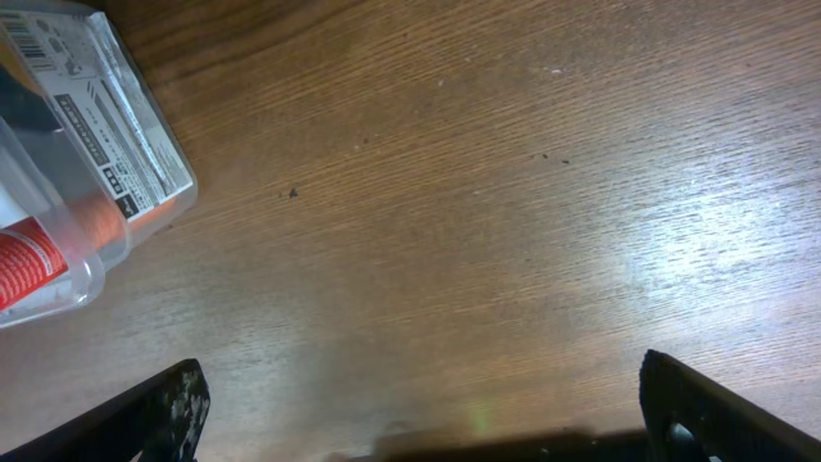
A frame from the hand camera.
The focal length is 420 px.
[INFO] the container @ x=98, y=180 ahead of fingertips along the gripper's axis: 99 mm
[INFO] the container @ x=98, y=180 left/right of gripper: Left
